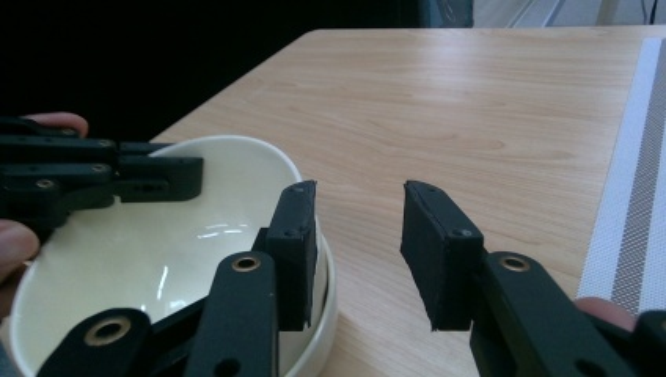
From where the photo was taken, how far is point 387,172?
30.2 centimetres

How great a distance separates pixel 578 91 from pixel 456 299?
0.335 metres

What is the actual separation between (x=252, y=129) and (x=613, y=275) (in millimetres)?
364

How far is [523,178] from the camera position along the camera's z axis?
0.848 feet

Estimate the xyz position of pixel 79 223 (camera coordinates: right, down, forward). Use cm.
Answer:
(-11.7, 1.7, 15.7)

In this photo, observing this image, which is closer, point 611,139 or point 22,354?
point 22,354

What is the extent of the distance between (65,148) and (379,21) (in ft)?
4.631

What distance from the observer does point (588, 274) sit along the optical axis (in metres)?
0.195

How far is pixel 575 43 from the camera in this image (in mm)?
381

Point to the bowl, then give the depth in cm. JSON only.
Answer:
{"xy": [143, 242], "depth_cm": 18.0}

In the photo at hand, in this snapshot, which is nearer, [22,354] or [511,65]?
[22,354]

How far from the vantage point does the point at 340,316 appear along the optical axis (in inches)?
8.45

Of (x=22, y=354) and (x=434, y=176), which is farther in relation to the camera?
(x=434, y=176)

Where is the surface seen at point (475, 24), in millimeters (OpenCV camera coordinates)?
(842, -965, 2000)

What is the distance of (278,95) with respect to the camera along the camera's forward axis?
1.547 ft

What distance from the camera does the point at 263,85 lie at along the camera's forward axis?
509 mm

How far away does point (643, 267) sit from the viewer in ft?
0.623

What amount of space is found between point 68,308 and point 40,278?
0.054ft
